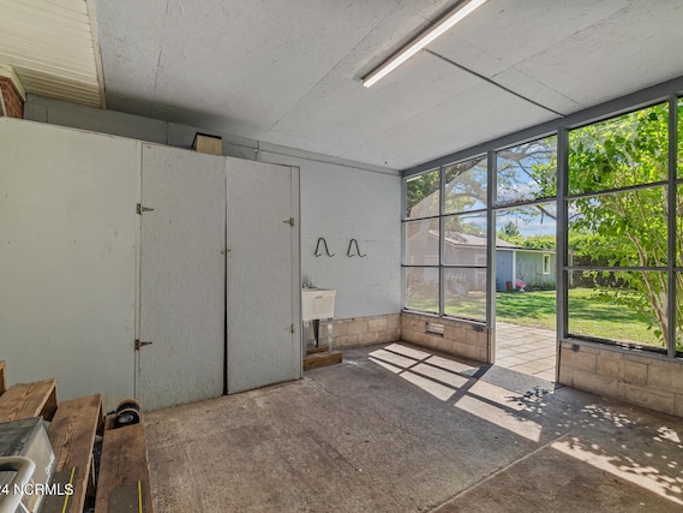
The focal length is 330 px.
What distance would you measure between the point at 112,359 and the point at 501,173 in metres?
5.03

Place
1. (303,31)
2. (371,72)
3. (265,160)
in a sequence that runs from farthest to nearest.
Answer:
(265,160) → (371,72) → (303,31)

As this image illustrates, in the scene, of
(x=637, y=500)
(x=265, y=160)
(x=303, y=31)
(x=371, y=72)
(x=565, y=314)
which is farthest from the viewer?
(x=265, y=160)

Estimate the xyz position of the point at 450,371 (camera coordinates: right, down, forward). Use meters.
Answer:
(1.42, 1.49, 4.26)

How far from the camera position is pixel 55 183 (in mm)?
2745

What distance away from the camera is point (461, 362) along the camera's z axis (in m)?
4.66

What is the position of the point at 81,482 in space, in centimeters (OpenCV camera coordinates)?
(-100, 87, 130)

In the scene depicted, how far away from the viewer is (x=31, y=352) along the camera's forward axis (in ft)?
8.66

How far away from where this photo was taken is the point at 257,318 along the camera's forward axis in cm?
367

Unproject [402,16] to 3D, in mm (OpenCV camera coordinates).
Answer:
(431, -1681, 2309)

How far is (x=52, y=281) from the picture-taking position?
8.92 ft

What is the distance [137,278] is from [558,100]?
180 inches

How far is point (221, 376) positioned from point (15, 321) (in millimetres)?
1701

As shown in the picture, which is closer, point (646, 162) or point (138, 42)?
point (138, 42)

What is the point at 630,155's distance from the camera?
3444mm

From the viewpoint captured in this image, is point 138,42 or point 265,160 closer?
point 138,42

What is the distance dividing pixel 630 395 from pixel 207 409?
419 cm

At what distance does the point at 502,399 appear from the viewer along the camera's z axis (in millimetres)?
3376

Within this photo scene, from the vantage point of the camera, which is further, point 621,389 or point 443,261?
point 443,261

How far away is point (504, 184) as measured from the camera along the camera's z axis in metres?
4.59

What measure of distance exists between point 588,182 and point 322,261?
3590 millimetres

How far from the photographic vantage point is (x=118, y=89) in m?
3.26

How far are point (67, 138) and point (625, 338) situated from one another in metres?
5.64
